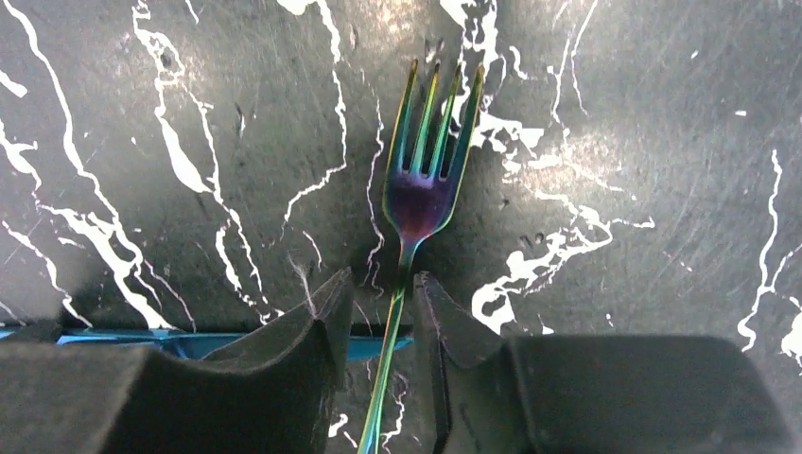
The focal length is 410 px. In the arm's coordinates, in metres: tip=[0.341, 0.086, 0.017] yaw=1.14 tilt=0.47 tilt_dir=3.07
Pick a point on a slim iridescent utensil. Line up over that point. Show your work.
Slim iridescent utensil: at (422, 191)
Spot straight below the gripper: (383, 272)
Error right in the picture ≈ 0.015 m
Error up in the picture ≈ 0.034 m
Picture right, in the arm's axes = (cos(yaw), sin(yaw)) = (cos(1.14), sin(1.14)) = (0.418, 0.909)
Picture up, in the arm's axes = (-sin(yaw), cos(yaw)) = (-0.909, 0.418)
Move = error right × picture right + error up × picture up = 0.015 × (0.418, 0.909) + 0.034 × (-0.909, 0.418) = (-0.025, 0.028) m
Goal = tip + move = (0.341, 0.086) + (-0.025, 0.028) = (0.316, 0.114) m
Distance to move = √((-0.025)² + 0.028²) = 0.038 m
Already lined up (within 0.02 m)? 0.038 ≥ 0.02, so no
